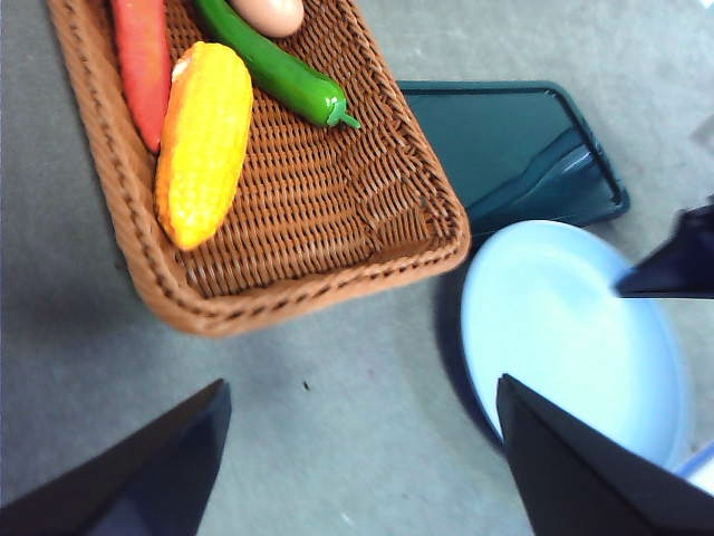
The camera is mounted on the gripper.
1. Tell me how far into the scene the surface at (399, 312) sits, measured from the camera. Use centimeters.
34.8 cm.
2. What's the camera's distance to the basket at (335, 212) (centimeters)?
34.9 cm.
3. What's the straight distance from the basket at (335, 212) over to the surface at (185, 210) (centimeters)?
11.4 cm.
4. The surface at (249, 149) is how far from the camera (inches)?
13.4 in.
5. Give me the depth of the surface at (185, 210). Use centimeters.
26.1 cm.
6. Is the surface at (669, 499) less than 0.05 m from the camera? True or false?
False.
